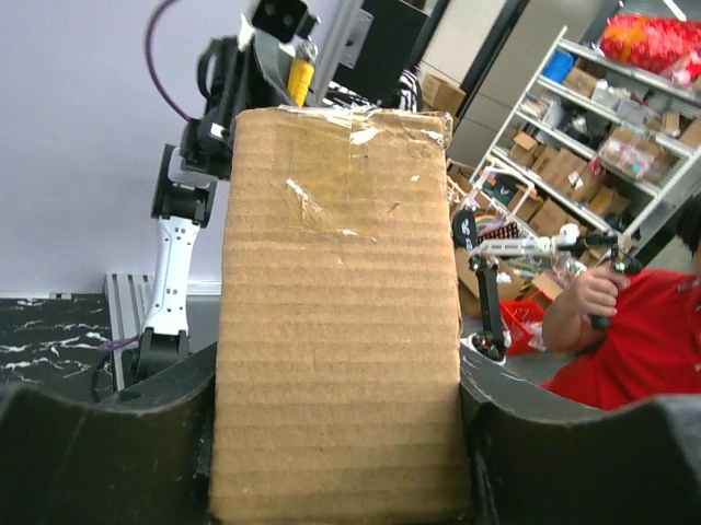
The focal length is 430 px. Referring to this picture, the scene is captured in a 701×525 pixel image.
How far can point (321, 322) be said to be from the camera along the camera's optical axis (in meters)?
0.089

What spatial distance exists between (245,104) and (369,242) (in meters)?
0.287

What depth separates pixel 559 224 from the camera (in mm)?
3647

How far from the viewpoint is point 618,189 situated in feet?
11.171

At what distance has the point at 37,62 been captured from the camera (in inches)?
24.01

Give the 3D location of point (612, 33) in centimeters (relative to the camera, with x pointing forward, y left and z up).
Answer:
(324.9, -200.5, 179.7)

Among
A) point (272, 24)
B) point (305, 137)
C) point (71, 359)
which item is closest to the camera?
point (305, 137)

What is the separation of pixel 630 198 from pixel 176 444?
4029mm

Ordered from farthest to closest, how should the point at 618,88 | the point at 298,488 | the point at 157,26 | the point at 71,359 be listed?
the point at 618,88, the point at 71,359, the point at 157,26, the point at 298,488

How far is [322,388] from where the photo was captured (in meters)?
0.086

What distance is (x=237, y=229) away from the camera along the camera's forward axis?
9.3 centimetres

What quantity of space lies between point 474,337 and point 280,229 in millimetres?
1061

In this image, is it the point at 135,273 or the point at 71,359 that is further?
the point at 135,273

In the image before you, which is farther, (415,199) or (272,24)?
(272,24)

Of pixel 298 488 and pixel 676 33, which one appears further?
pixel 676 33

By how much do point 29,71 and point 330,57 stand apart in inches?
18.40

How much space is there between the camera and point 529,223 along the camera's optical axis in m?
3.861

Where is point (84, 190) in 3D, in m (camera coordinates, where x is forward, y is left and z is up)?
(0.756, 0.478, 0.135)

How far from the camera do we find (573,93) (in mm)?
3568

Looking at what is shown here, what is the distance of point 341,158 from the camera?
0.332ft

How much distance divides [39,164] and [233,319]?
2.623ft

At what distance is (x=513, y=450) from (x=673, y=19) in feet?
13.508

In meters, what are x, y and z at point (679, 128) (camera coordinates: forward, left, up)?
(3.044, -2.360, 0.996)
